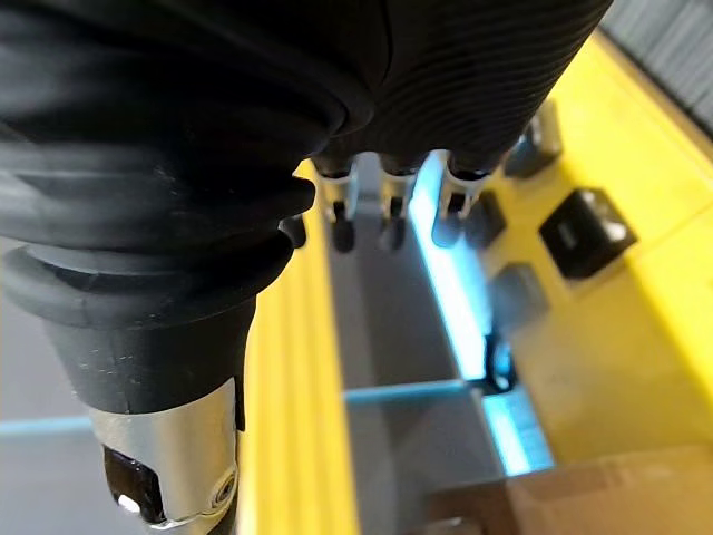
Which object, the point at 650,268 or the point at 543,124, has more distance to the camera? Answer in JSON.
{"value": "point at 543,124"}
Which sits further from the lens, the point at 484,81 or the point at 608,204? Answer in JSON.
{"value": "point at 608,204"}
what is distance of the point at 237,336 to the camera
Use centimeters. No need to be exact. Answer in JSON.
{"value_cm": 8}
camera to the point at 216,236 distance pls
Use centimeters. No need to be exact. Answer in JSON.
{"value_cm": 6}
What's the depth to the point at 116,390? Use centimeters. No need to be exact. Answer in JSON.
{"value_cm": 7}
